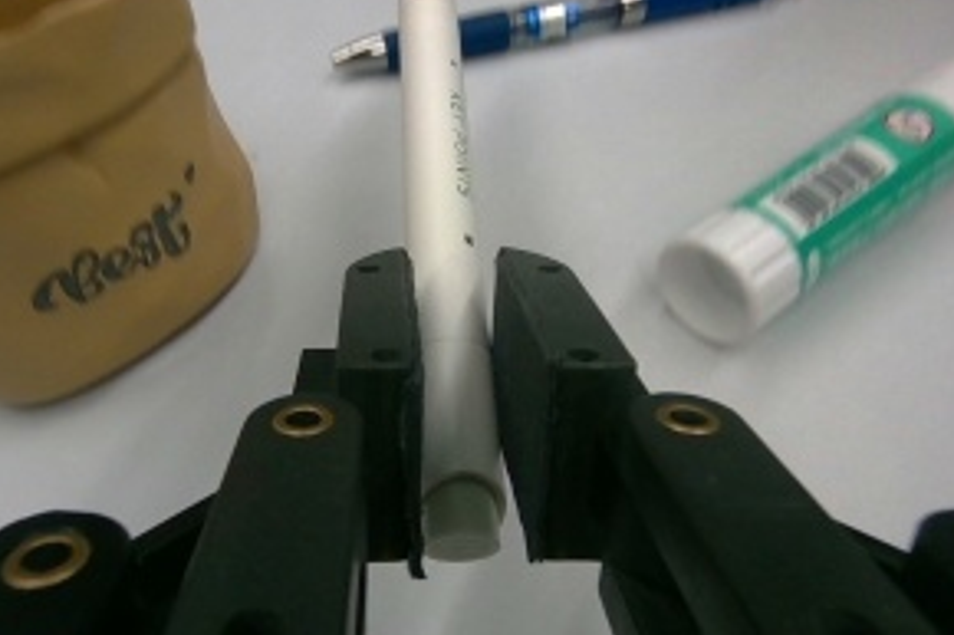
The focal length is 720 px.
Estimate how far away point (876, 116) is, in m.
0.158
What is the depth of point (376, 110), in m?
0.210
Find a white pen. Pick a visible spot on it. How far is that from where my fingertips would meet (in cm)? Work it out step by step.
Where the fingertips would meet: pixel (464, 359), depth: about 11.2 cm
White pen: pixel (439, 261), depth: about 10.9 cm
Forward = object depth - fingertip depth = 10.9 - 11.2 = -0.3 cm
Right of the fingertips: about -0.4 cm
Down from the fingertips: about -1.5 cm
Straight-line distance = sqrt(forward^2 + right^2 + down^2) = sqrt((-0.3)^2 + (-0.4)^2 + (-1.5)^2) = 1.6 cm
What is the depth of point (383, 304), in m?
0.093
